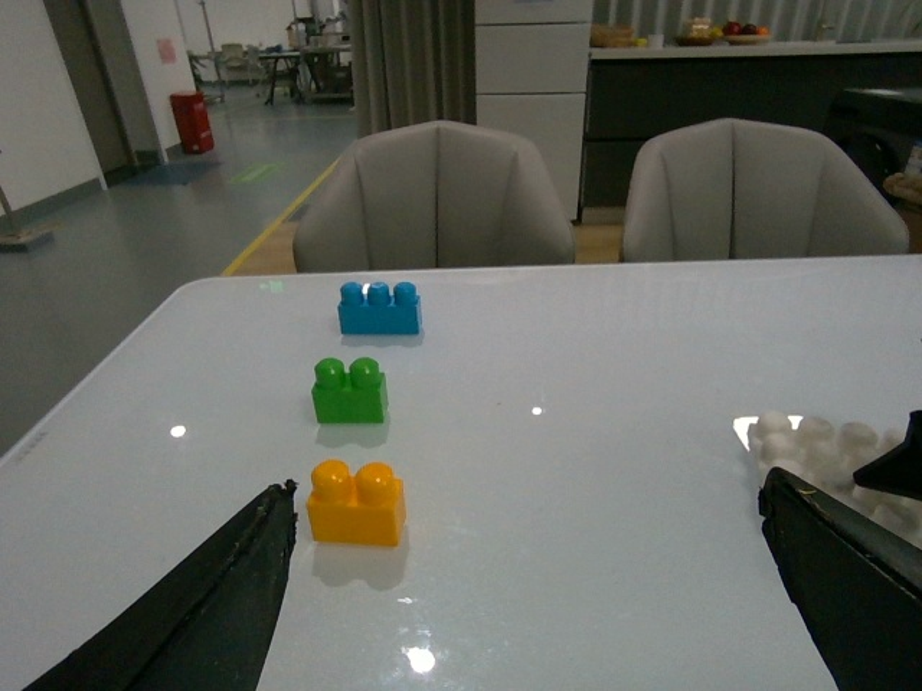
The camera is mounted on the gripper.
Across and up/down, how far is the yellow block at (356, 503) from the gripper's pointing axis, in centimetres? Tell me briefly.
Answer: Go 8.2 centimetres left and 22.6 centimetres down.
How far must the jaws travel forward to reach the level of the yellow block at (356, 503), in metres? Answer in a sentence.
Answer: Counting only the direction the gripper points, the yellow block at (356, 503) is ahead of the jaw tips by 0.223 metres.
